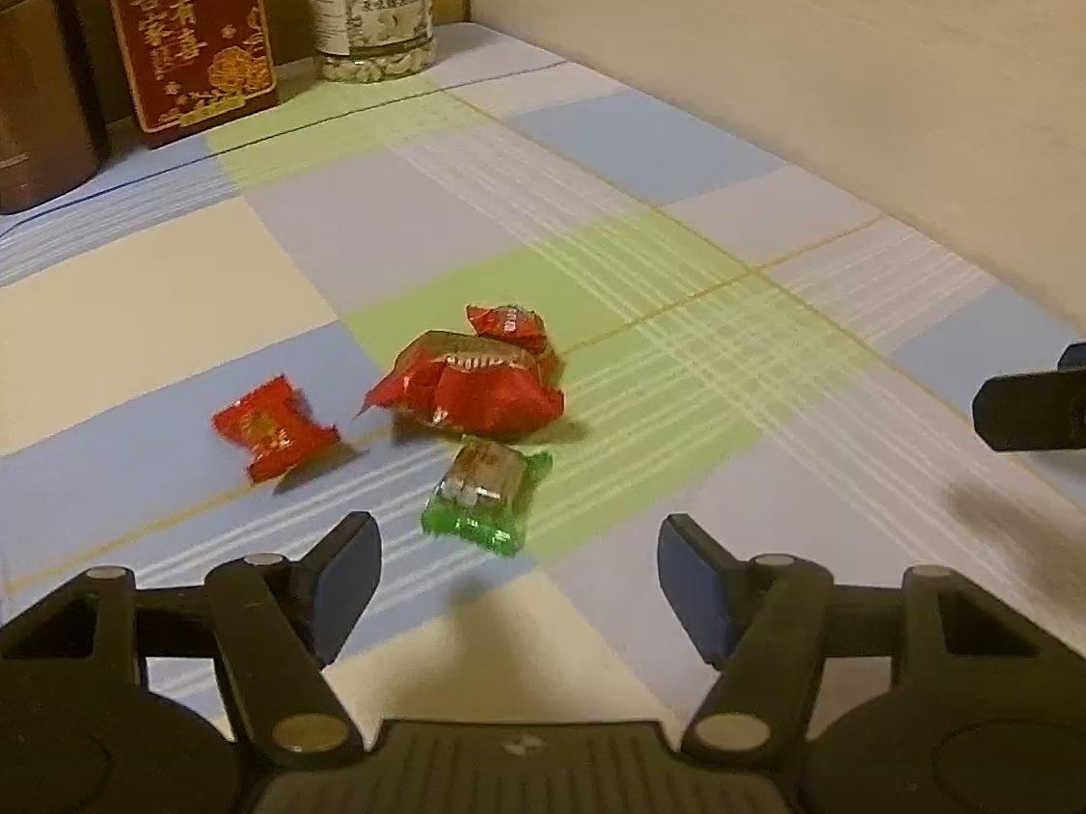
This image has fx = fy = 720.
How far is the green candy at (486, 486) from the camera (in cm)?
23.3
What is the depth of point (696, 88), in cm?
47.1
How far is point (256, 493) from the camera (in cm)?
23.3
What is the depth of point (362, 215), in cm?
37.2
